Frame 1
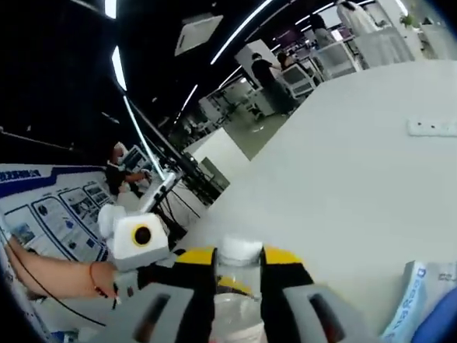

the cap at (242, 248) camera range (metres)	0.1
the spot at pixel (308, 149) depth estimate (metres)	0.4
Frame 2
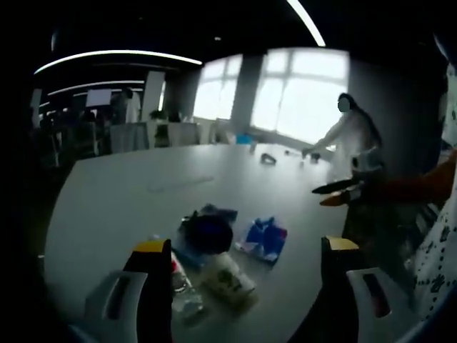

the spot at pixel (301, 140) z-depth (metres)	2.4
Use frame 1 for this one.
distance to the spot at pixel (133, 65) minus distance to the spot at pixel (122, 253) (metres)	2.1
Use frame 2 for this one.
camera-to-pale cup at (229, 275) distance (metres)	0.2
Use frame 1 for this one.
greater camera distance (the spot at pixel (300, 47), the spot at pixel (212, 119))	spot at pixel (212, 119)
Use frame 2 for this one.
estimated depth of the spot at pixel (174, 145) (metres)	1.5
